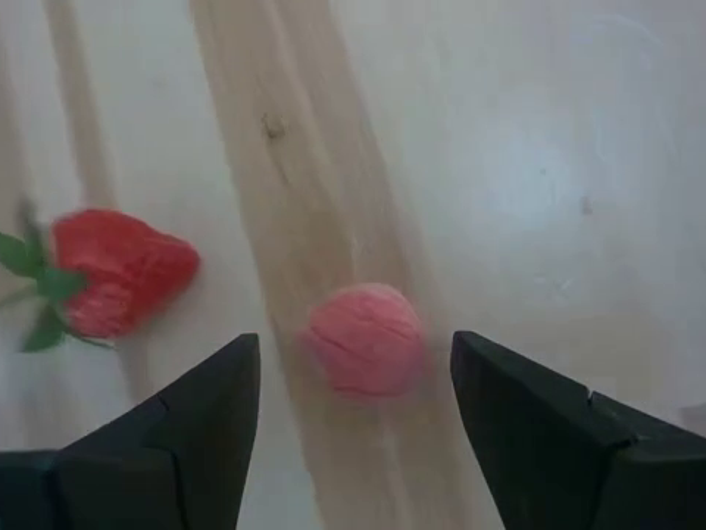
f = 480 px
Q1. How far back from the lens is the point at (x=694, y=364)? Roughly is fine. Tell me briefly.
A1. Approximately 117 millimeters.

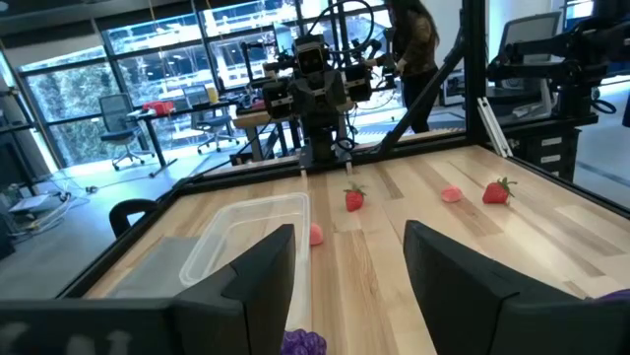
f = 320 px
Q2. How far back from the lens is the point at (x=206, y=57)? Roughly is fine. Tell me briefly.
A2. Approximately 3854 millimeters.

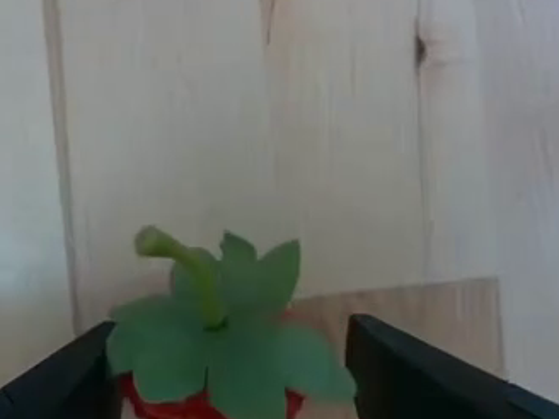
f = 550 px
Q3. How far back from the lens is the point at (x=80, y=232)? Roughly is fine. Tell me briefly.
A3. Approximately 104 millimeters.

